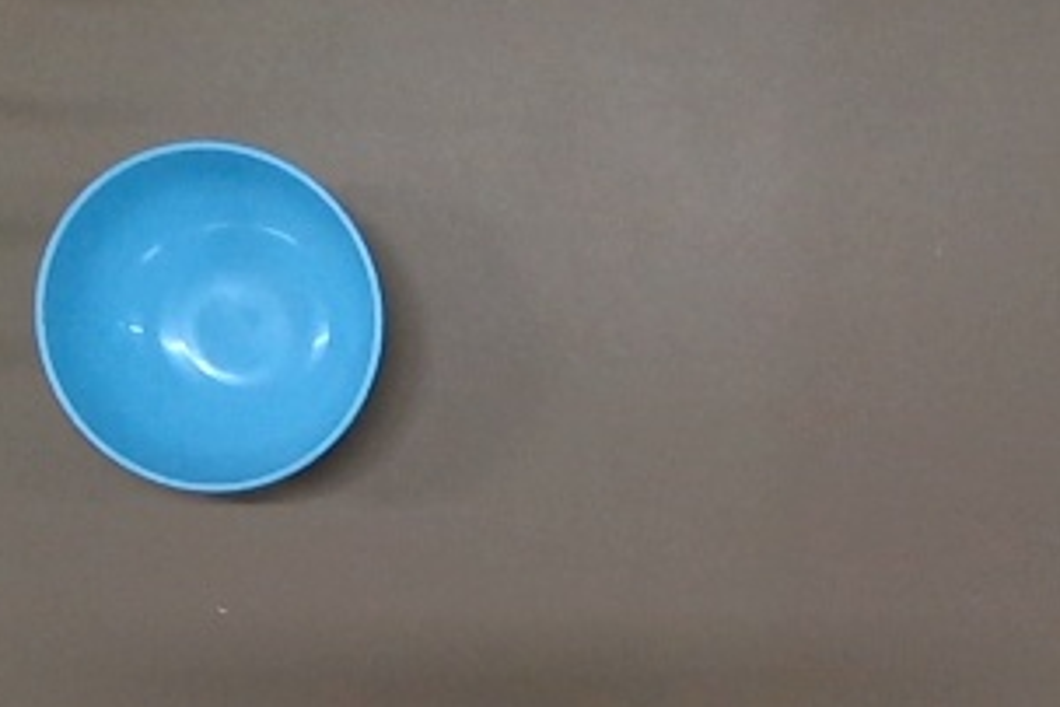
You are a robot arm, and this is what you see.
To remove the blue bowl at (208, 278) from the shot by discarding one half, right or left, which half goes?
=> left
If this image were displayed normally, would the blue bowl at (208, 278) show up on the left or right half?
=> left
